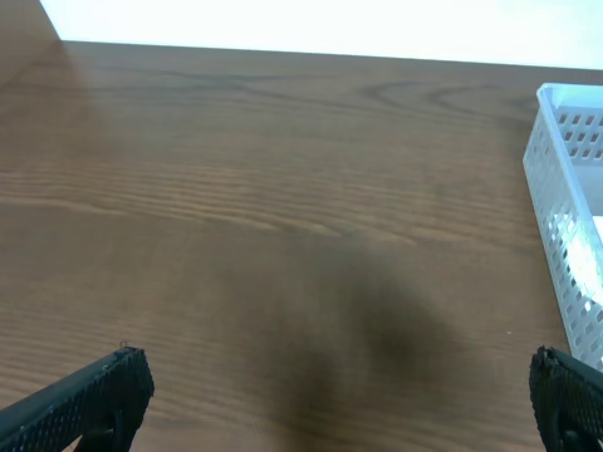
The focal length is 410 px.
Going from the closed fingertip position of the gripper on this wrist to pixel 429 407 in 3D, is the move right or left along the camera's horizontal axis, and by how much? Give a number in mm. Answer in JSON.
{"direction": "right", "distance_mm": 86}

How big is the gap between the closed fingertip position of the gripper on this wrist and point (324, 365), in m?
0.236

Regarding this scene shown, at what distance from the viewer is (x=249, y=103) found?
553 millimetres

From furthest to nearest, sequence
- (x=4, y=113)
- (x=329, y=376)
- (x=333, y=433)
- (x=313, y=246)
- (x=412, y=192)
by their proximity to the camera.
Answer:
(x=4, y=113), (x=412, y=192), (x=313, y=246), (x=329, y=376), (x=333, y=433)

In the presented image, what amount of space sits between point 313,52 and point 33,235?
0.443 metres

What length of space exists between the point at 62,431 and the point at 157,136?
491 millimetres

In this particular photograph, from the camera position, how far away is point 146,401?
102 mm

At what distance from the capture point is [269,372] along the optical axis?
1.045 feet

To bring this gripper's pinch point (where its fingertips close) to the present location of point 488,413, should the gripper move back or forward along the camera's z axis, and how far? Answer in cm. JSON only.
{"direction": "forward", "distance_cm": 18.8}

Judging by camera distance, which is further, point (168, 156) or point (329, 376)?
point (168, 156)

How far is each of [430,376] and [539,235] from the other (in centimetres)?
18.6

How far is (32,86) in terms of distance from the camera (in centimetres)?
61.6

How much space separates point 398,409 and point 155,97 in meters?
0.502

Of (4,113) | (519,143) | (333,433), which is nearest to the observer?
(333,433)

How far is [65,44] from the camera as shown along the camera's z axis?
0.696 metres

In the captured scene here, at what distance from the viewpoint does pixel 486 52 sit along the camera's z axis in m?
0.566

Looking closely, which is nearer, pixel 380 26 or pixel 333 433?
pixel 333 433

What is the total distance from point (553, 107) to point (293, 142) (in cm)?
28.3

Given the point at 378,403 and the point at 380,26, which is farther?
the point at 380,26

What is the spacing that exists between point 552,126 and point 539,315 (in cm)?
16.9

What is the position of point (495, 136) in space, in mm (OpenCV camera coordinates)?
(236, -109, 477)

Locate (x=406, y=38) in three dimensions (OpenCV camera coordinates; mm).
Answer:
(152, -271, 576)

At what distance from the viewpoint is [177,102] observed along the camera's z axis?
22.26 inches

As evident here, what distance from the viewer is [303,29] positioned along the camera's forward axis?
60.1 cm

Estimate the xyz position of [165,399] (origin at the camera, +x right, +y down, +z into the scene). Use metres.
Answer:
(-0.101, 0.130, 0.313)

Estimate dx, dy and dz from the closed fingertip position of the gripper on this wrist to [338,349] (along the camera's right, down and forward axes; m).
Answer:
(0.022, 0.065, 0.230)

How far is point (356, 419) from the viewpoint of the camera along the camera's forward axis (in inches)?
11.42
